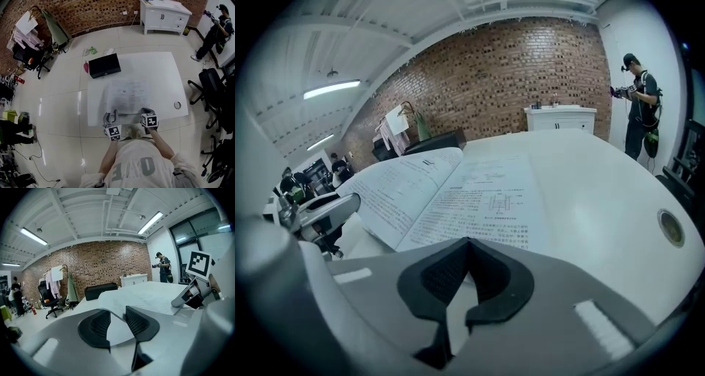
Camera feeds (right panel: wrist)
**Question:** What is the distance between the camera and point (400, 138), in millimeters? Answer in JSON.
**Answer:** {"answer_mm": 2074}

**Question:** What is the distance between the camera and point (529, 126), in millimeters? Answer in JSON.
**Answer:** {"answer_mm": 1613}

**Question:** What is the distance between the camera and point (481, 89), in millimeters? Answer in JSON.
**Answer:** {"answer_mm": 1514}

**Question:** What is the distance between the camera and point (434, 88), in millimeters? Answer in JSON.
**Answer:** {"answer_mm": 1631}

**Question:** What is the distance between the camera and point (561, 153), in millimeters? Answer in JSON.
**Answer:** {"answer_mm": 218}

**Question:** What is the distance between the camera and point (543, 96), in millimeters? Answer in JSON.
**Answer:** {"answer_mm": 1318}

